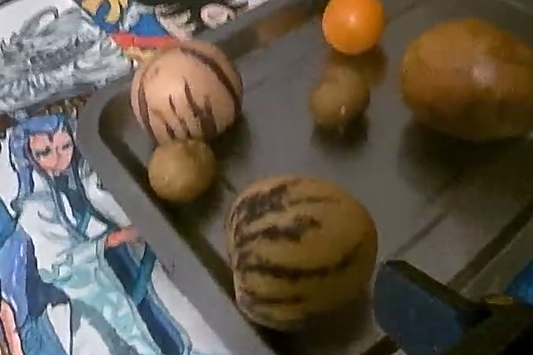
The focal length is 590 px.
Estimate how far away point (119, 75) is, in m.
0.33
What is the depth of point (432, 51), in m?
0.23
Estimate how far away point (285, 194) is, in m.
0.19
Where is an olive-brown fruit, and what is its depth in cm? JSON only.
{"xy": [474, 83], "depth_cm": 21.6}
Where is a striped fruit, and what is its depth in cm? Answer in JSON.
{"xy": [302, 243], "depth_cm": 17.4}
